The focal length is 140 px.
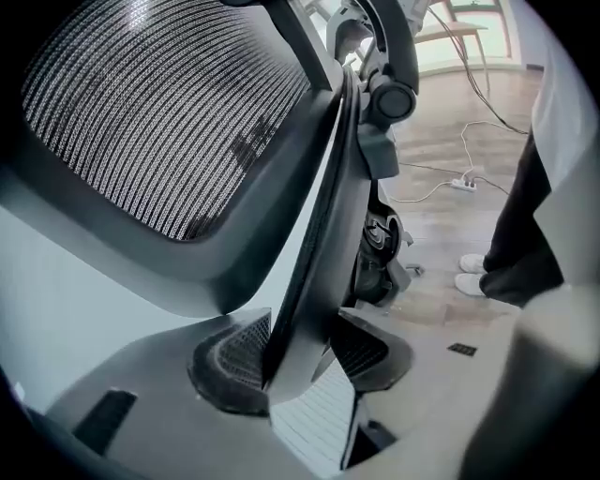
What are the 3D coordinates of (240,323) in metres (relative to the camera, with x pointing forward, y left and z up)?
(0.074, 0.034, -0.049)

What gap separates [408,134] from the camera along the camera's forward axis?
3.172 feet

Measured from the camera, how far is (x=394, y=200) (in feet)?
3.144

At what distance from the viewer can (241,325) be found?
7.2 cm

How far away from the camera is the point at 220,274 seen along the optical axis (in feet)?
0.275

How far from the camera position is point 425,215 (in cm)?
78.8

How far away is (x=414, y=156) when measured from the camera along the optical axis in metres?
0.900

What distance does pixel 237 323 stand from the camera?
7.3 cm

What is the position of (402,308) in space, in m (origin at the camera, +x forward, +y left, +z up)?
(0.740, -0.672, -0.437)

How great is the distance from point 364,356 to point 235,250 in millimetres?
109

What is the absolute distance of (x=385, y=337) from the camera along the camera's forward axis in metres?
0.062

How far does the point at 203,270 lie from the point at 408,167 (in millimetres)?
1440
